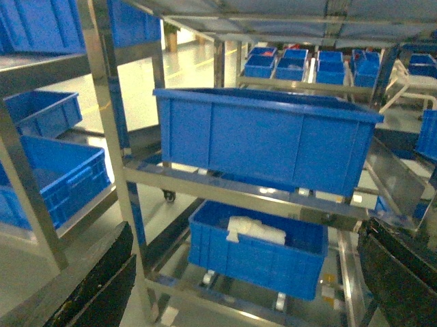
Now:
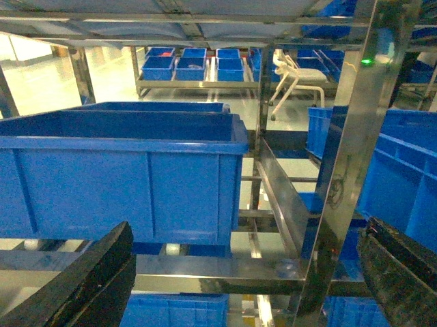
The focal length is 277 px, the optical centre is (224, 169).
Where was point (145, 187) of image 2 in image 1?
[296, 140]
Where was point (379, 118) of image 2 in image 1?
out of view
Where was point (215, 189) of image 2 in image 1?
[349, 149]
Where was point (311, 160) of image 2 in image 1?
[417, 162]
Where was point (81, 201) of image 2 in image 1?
[246, 146]
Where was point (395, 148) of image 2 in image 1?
out of view
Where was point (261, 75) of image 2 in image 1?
[379, 74]
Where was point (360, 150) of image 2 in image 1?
out of view
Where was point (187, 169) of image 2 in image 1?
[331, 130]
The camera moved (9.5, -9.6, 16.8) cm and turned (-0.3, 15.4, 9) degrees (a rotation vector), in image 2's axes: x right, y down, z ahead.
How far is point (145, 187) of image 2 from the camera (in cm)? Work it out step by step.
In image 1: (296, 140)
Lens distortion: small
With the camera's turn undone = (296, 140) rotated by (0.3, -15.4, -9) degrees = (215, 135)
Disparity in x = 215 - 145 = 70 px
Pixels from centre = 215 - 224 = -9 px
Depth = (focal length * move right - pixels from centre * move ahead) / disparity = (277 * 9.5 - (-9) * 16.8) / 70 = (2631.5 - (-151.2)) / 70 = 2782.7 / 70 = 39.8 cm
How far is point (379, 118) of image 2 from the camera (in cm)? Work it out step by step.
In image 1: out of view, so can't triangulate
Depth ≈ 27.0 cm
